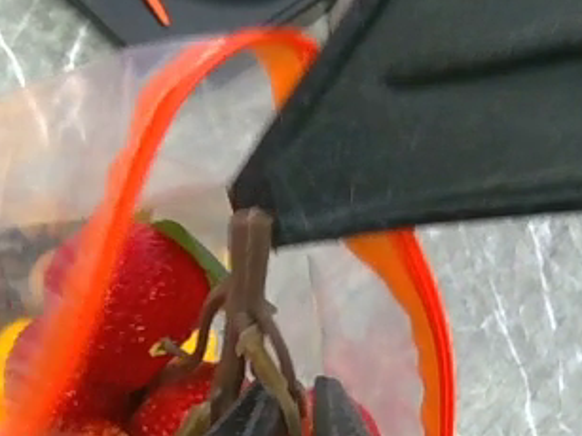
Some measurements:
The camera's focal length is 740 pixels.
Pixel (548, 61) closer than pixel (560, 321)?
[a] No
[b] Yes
[b] Yes
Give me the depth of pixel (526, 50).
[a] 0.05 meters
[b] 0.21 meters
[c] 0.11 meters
[c] 0.11 meters
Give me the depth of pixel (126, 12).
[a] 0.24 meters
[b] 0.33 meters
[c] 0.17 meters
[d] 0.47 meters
[d] 0.47 meters
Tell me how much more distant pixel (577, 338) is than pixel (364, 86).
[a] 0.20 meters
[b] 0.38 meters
[b] 0.38 meters
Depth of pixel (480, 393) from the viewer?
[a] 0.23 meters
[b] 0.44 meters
[b] 0.44 meters
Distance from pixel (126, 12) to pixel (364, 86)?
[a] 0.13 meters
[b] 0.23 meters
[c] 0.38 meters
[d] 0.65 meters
[c] 0.38 meters
